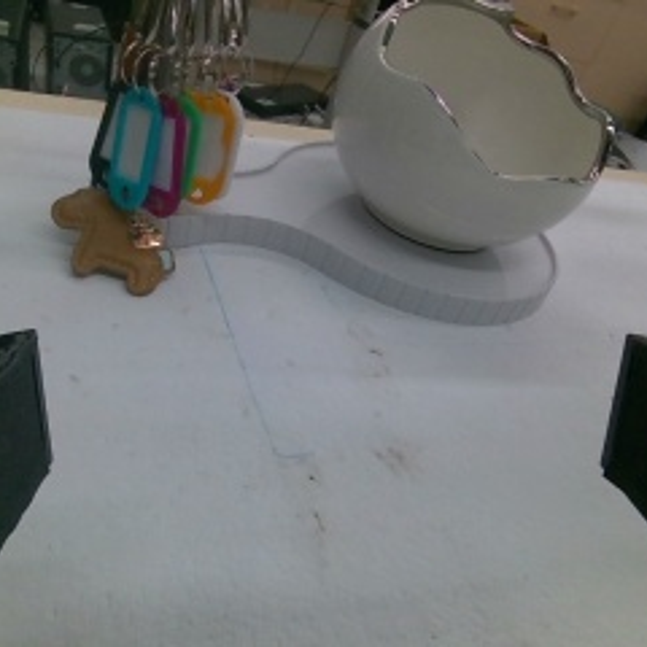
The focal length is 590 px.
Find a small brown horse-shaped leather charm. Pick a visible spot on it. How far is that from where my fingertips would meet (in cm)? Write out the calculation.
Where the fingertips would meet: at (317, 362), depth ≈ 11.4 cm
Small brown horse-shaped leather charm: at (106, 252), depth ≈ 24.1 cm
Ahead = object depth − fingertip depth = 24.1 − 11.4 = 12.7 cm
Right of the fingertips ≈ -7.6 cm
Down from the fingertips ≈ -3.7 cm
Straight-line distance = √(ahead² + right² + down²) = √(12.7² + (-7.6)² + (-3.7)²) = 15.3 cm
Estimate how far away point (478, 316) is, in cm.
28.0
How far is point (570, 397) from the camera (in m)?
0.255
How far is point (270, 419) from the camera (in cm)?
20.5
